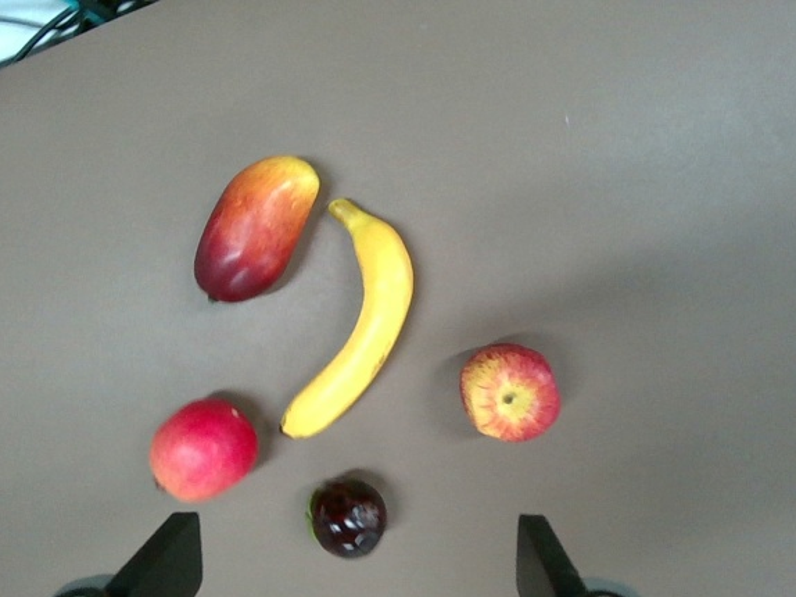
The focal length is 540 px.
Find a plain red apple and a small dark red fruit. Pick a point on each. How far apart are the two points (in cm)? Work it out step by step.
Plain red apple: pixel (203, 449), depth: about 39.8 cm
Small dark red fruit: pixel (348, 517), depth: about 41.0 cm
Gap in the image plane: about 12.0 cm
Depth gap = 41.0 - 39.8 = 1.2 cm
Total distance = sqrt(gap in the image plane^2 + depth gap^2) = sqrt(12.0^2 + 1.2^2) = 12.1 cm
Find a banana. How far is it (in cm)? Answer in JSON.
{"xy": [361, 333], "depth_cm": 40.1}
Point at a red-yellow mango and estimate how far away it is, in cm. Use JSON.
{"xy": [255, 226], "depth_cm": 37.7}
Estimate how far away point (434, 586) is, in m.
0.466
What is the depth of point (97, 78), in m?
0.422
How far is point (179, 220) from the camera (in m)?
0.435
